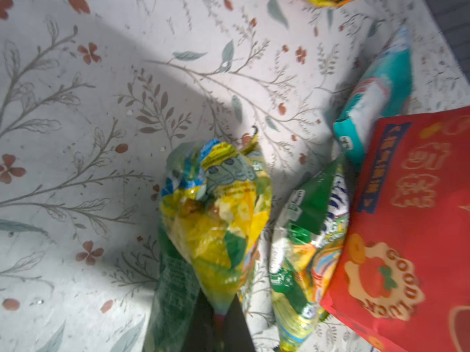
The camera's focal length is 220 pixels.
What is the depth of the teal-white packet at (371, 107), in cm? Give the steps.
Real span ≈ 13.6 cm
Endpoints: (343, 148), (411, 51)
Apparent span = √((411 − 343)² + (148 − 51)²) = 118 px
Distance = focal length × real span ÷ apparent span = 220 × 13.6 ÷ 118 = 25.4 cm
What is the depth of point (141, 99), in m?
0.151
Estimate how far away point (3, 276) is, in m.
0.119
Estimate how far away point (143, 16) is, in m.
0.149
